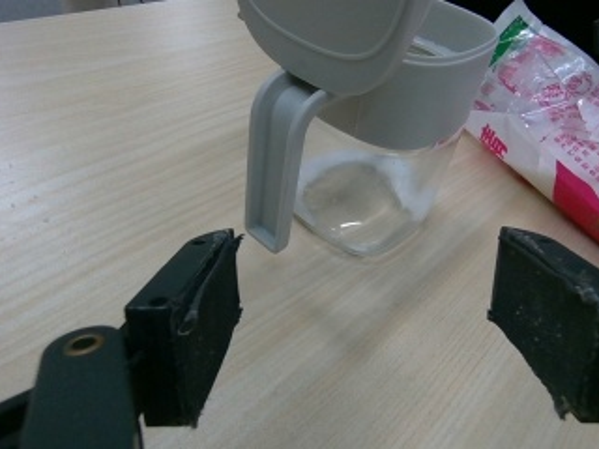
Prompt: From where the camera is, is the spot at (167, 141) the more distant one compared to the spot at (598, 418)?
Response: yes

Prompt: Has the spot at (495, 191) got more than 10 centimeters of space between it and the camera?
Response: yes

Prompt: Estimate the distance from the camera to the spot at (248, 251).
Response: 20.5 centimeters

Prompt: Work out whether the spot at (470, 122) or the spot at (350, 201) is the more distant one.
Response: the spot at (470, 122)

